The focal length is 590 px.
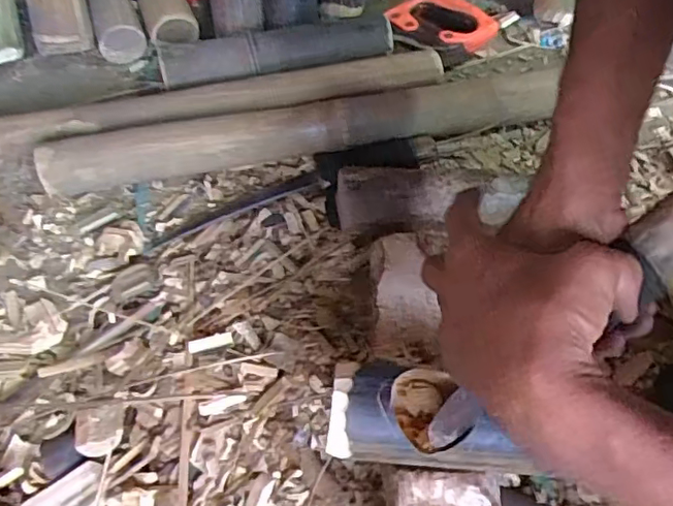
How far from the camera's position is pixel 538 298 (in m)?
0.263

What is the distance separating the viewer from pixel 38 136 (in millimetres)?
591

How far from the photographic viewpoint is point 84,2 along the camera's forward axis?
26.27 inches

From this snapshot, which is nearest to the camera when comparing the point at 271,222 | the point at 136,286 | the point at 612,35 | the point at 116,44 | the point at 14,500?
the point at 612,35

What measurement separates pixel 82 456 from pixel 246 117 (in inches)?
13.15

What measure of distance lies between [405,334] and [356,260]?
0.117 meters

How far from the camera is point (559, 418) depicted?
238 millimetres

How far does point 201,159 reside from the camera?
23.01 inches

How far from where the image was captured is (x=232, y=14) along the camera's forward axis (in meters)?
0.681

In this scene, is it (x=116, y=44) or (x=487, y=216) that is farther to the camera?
(x=116, y=44)

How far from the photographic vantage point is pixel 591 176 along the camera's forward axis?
1.008 ft

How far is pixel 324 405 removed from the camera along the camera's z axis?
496mm

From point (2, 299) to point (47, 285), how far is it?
0.039 metres

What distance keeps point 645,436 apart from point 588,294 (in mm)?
63

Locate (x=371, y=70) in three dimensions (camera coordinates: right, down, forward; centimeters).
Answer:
(3.9, -20.2, 64.2)

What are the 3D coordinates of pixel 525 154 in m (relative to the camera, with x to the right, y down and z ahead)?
(0.211, -0.110, 0.647)

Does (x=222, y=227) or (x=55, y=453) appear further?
(x=222, y=227)

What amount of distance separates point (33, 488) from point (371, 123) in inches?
16.75

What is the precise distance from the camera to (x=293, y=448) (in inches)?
18.21

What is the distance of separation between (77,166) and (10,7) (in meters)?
0.250

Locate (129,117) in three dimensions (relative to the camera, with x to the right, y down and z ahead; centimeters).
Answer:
(-21.0, -13.9, 60.0)

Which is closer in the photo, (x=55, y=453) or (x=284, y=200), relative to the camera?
(x=55, y=453)

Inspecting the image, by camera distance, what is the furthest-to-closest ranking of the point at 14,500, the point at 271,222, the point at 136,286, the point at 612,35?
1. the point at 271,222
2. the point at 136,286
3. the point at 14,500
4. the point at 612,35
